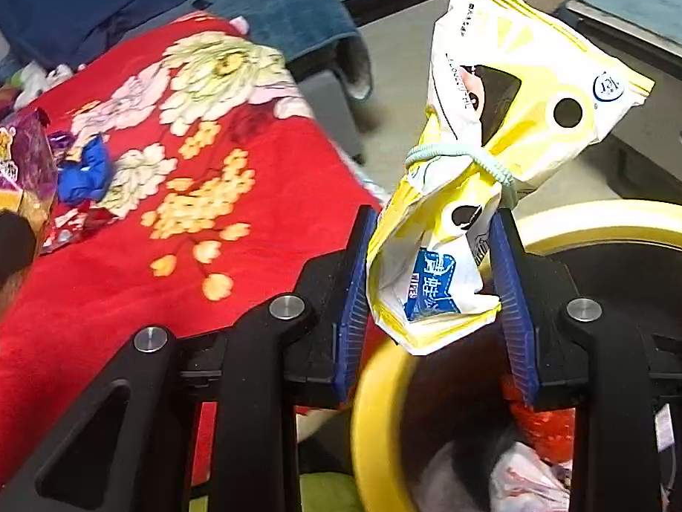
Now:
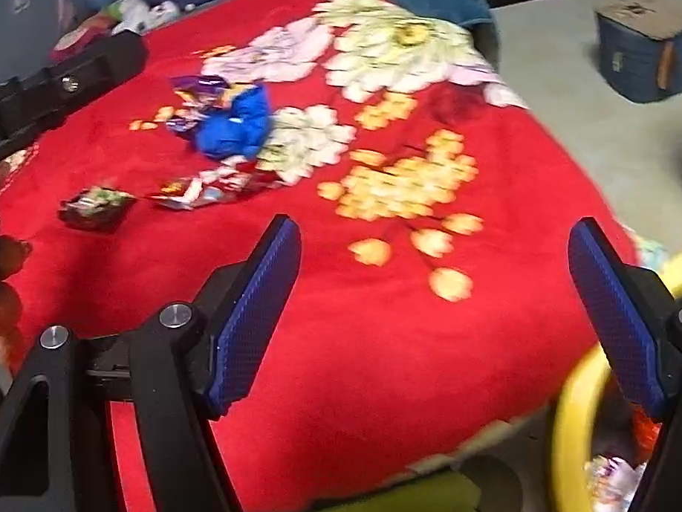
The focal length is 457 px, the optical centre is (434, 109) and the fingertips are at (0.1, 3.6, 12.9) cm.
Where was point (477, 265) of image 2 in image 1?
[240, 268]
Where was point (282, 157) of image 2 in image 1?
[120, 195]
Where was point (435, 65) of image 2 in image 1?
[241, 90]
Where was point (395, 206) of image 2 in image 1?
[188, 223]
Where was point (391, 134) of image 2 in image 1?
[201, 160]
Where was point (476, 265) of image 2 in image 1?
[240, 268]
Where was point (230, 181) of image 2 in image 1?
[74, 222]
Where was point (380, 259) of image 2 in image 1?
[168, 271]
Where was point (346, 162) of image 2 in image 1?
[163, 191]
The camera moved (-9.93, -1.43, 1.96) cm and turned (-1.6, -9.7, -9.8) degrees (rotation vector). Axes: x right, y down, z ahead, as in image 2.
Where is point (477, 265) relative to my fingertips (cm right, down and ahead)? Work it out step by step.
Match in image 1: (240, 268)
Lens distortion: too large to triangulate
Estimated depth: about 21.6 cm
Right of the camera: about 2.1 cm
Down from the camera: about 7.7 cm
From the fingertips = (right, down, depth) - fingertips = (2.1, 7.7, 21.6) - (0.1, 3.6, 12.9) = (2.0, 4.1, 8.7) cm
Between the fingers? no
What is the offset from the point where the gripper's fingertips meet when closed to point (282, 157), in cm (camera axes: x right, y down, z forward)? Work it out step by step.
Match in image 1: (120, 195)
Lens distortion: too large to triangulate
Estimated depth: about 33.5 cm
Right of the camera: about -11.6 cm
Down from the camera: about 3.7 cm
From the fingertips = (right, down, depth) - fingertips = (-11.6, 3.7, 33.5) - (0.1, 3.6, 12.9) = (-11.7, 0.1, 20.6) cm
Between the fingers? no
